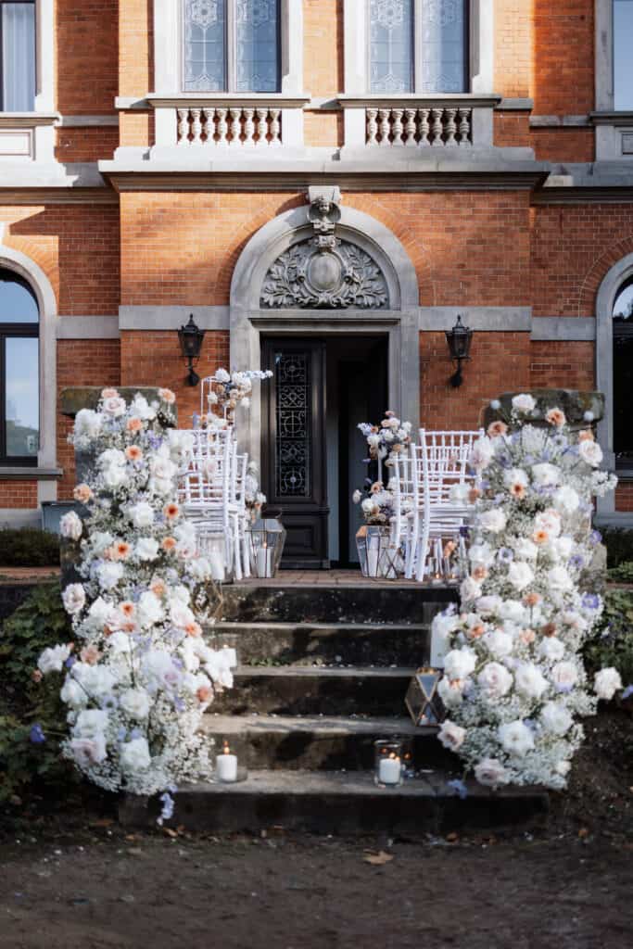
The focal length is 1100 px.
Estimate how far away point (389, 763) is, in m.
4.902
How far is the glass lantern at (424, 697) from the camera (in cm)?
532.4
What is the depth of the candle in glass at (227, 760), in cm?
487.1
